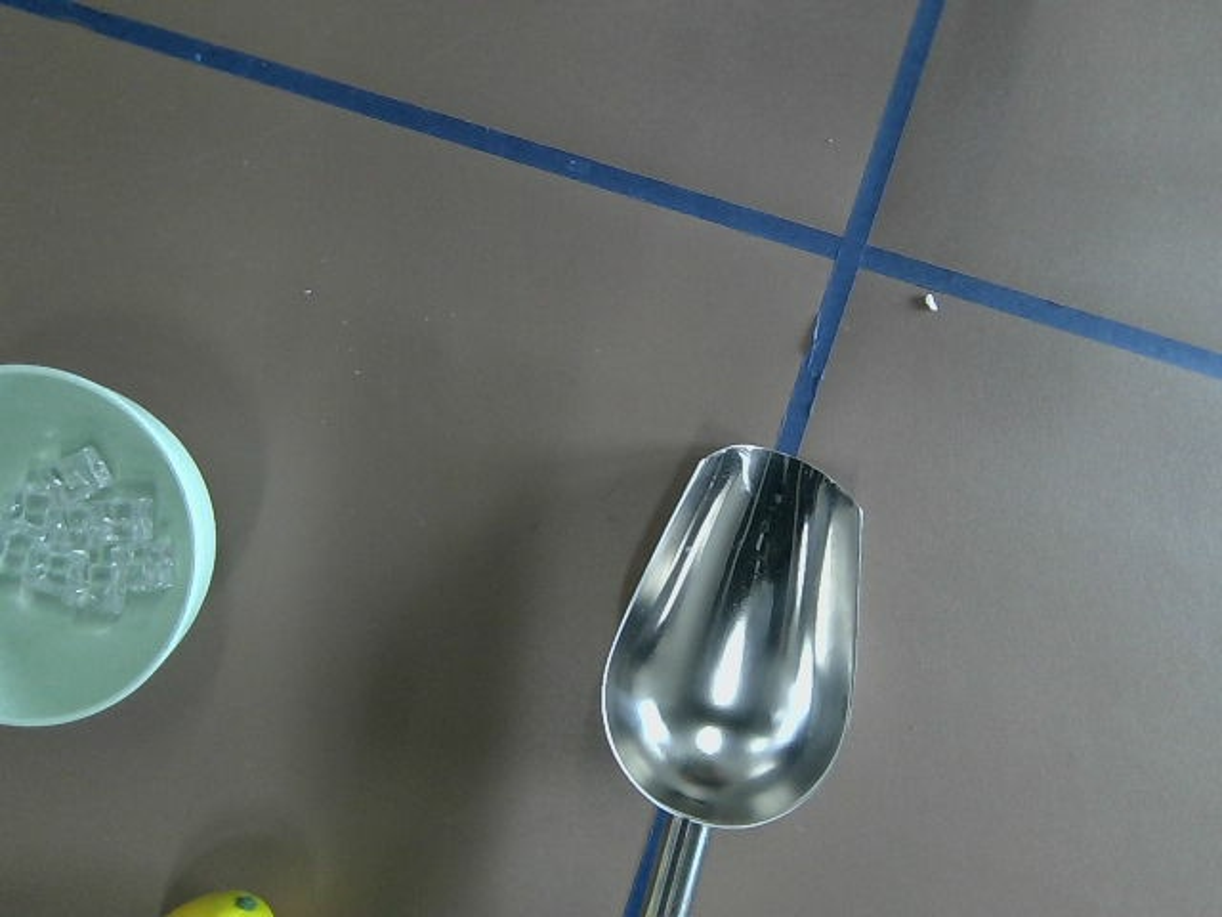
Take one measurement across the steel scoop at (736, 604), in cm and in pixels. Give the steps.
Real span ≈ 15.5 cm
Opposite edges: (710, 827), (756, 447)
Span in pixels = √((756 - 710)² + (827 - 447)²) = 383 px
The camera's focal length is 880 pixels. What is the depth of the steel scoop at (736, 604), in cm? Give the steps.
Depth = focal length × real span / span in pixels = 880 × 15.5 / 383 = 35.6 cm
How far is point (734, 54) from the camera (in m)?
0.369
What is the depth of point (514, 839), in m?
0.386
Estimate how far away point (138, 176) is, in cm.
37.6
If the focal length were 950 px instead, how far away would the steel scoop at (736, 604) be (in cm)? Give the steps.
Depth = focal length × real span / span in pixels = 950 × 15.5 / 383 = 38.4 cm
